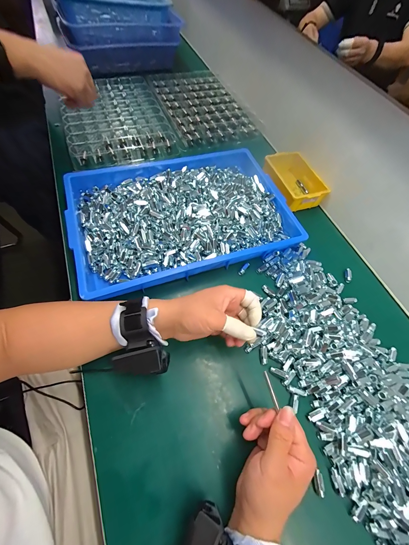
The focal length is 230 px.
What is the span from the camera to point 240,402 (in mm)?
342

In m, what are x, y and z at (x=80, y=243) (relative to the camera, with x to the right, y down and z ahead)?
(-0.217, -0.051, 0.400)

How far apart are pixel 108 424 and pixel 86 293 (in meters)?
0.18

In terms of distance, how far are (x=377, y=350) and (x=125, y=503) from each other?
428 millimetres

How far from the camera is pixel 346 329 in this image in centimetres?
39.0

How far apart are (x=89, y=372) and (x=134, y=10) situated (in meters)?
1.00

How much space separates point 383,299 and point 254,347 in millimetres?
311

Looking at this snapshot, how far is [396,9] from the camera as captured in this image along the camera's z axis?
0.98 m

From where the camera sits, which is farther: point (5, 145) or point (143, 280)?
point (5, 145)

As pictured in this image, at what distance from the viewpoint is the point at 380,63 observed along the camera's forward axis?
0.92 m

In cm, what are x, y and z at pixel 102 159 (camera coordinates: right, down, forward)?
(-25.0, -27.6, 55.9)

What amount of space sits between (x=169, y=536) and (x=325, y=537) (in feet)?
0.62

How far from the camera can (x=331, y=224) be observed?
0.55 m

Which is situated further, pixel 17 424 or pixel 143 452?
pixel 17 424

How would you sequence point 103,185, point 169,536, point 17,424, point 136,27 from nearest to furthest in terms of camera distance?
point 169,536, point 17,424, point 103,185, point 136,27

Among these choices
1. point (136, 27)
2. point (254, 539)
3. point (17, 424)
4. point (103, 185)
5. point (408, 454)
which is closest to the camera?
point (254, 539)

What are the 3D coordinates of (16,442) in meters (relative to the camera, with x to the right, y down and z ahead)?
(-0.278, 0.251, 0.336)

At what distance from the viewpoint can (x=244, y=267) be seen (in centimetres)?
44.2

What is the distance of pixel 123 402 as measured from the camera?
32.2 cm

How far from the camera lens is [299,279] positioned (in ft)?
1.40

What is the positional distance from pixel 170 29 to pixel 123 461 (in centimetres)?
113.0

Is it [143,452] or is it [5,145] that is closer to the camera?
[143,452]

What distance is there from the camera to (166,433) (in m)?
0.31
